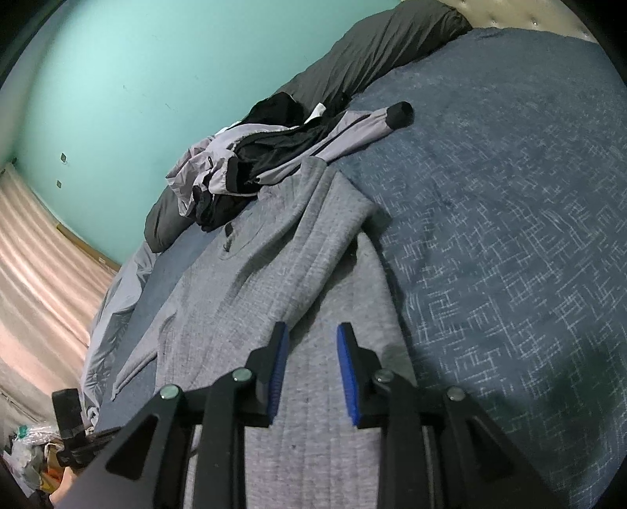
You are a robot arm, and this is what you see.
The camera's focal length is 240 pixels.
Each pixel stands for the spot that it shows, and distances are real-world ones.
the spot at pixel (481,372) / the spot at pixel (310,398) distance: 0.12 m.
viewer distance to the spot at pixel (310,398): 0.16 m.
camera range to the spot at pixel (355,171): 0.33 m.
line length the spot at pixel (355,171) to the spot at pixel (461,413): 0.34 m.
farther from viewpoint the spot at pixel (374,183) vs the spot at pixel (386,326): The spot at pixel (374,183).
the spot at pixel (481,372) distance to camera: 0.10 m.
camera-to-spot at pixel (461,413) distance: 0.06 m.
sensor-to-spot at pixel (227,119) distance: 0.95 m.
